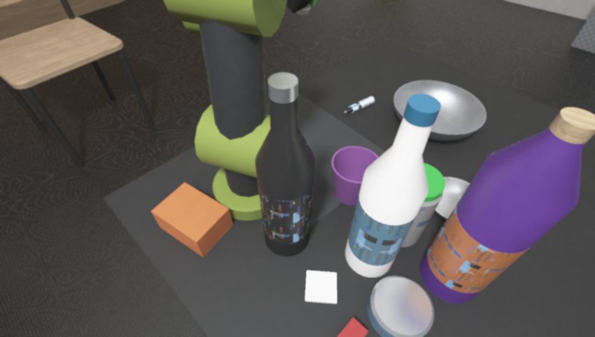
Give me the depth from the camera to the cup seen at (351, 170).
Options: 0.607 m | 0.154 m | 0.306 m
0.607 m
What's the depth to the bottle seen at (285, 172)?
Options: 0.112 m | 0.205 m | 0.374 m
0.374 m
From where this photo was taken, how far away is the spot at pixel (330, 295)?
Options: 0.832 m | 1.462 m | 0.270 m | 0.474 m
0.474 m
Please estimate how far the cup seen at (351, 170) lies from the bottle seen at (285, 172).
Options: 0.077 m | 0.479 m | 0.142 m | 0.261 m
0.261 m
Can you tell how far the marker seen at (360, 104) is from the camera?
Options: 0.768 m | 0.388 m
0.768 m
